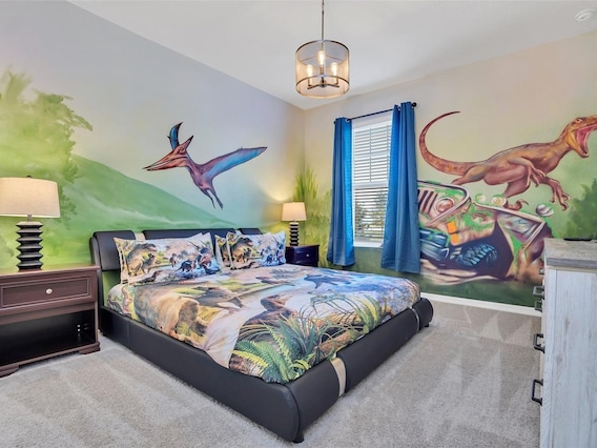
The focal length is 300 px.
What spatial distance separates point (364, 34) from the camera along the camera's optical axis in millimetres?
3025

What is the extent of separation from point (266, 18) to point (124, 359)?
3.11 metres

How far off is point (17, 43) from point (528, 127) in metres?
4.81

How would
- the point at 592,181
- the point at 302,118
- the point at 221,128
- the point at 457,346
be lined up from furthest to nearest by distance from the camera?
the point at 302,118, the point at 221,128, the point at 592,181, the point at 457,346

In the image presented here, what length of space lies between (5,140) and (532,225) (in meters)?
4.93

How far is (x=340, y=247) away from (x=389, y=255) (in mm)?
773

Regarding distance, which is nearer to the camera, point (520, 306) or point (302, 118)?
point (520, 306)

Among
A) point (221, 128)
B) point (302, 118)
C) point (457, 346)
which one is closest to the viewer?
point (457, 346)

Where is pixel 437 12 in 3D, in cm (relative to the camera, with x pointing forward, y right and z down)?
(267, 125, -189)

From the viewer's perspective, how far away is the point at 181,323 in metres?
1.94

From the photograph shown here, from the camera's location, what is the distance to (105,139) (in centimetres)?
302

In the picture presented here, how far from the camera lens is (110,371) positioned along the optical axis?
2.14m

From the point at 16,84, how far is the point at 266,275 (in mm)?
2554

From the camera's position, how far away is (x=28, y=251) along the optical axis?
7.69ft

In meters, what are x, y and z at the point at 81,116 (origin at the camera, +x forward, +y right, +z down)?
(2.87, -1.97, -0.98)

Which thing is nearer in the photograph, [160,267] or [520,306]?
[160,267]

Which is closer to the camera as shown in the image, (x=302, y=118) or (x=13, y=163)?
(x=13, y=163)

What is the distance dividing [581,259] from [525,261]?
2690mm

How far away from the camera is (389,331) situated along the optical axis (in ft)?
7.11

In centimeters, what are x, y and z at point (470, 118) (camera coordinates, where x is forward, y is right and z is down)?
(357, 207, -127)

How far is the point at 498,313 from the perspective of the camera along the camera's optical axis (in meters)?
3.19

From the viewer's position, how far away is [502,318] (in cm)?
305

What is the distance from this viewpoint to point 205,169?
3.83 m
